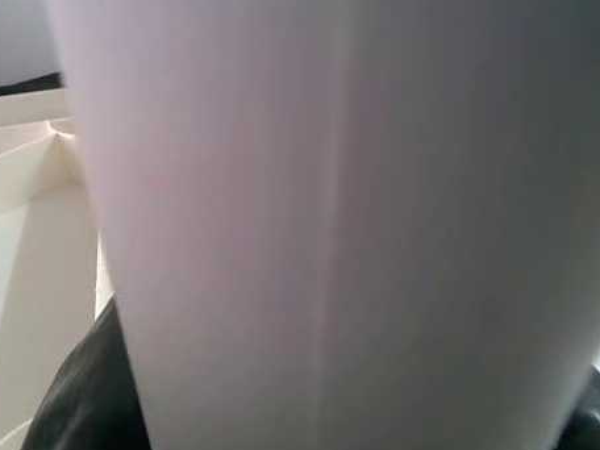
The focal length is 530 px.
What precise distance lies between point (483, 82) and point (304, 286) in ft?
0.08

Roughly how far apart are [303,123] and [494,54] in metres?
0.01

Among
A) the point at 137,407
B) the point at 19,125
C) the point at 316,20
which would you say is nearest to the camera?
the point at 316,20

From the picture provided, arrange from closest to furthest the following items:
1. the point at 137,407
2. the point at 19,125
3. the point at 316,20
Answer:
the point at 316,20 < the point at 137,407 < the point at 19,125

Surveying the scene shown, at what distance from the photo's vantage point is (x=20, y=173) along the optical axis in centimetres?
27.7

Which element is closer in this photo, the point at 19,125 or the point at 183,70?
the point at 183,70

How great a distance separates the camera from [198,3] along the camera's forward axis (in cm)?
4.1

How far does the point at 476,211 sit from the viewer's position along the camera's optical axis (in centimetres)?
4.7

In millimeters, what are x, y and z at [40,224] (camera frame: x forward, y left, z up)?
(267, 135, 0)

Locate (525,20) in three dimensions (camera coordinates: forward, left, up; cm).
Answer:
(4.1, -1.7, 1.5)

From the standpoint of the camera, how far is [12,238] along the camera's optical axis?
25.8 centimetres

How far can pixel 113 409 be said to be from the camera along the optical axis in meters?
0.06

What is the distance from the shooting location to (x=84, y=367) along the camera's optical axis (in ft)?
0.20

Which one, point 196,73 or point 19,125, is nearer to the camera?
point 196,73

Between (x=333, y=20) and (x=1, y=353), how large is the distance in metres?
0.21

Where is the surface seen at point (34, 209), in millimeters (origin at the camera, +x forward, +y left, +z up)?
(275, 142, 8)

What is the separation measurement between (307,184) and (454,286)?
1.7cm

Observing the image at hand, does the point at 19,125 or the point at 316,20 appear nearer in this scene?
the point at 316,20

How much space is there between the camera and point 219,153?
0.05 meters

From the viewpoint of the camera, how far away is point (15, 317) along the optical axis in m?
0.22

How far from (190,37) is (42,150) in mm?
276

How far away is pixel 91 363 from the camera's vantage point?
0.06 meters
